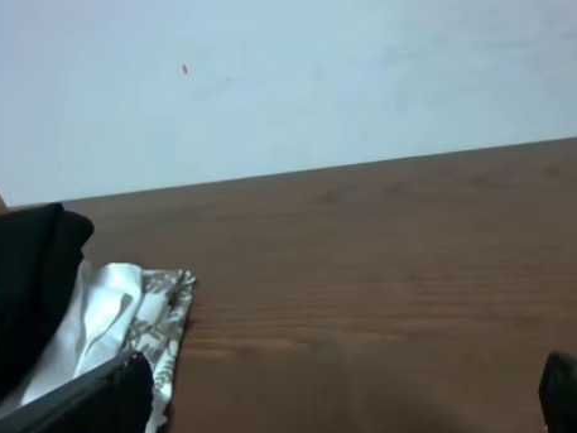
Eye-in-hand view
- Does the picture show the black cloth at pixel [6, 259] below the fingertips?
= no
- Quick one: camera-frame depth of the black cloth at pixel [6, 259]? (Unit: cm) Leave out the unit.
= 25.6
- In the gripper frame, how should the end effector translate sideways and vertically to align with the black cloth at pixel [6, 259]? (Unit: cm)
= left 21.0, then down 5.8
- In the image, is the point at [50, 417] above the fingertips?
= no
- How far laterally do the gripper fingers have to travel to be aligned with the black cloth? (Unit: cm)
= left 21.0
